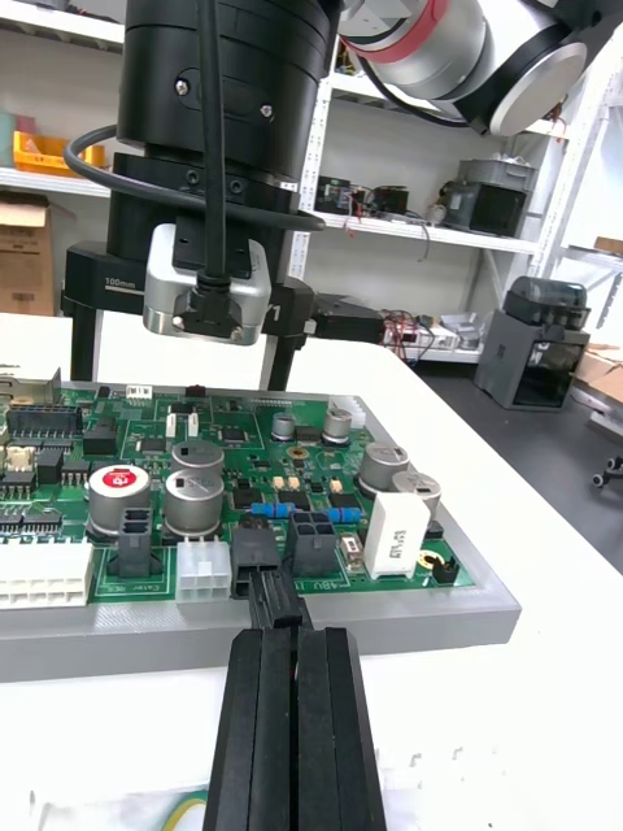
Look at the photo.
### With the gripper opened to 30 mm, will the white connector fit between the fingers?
yes

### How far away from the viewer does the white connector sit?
137 mm

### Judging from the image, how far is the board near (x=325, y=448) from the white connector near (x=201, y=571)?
105 mm

